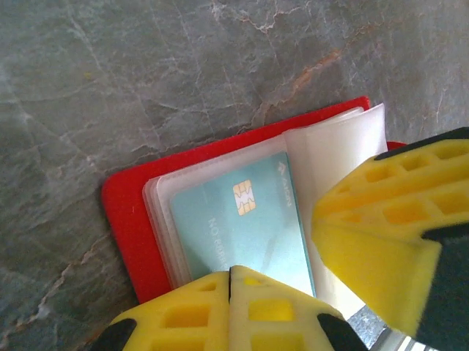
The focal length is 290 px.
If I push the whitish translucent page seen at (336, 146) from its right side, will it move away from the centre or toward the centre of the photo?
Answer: Toward the centre.
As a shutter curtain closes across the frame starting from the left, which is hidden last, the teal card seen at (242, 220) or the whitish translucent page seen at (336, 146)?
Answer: The whitish translucent page.
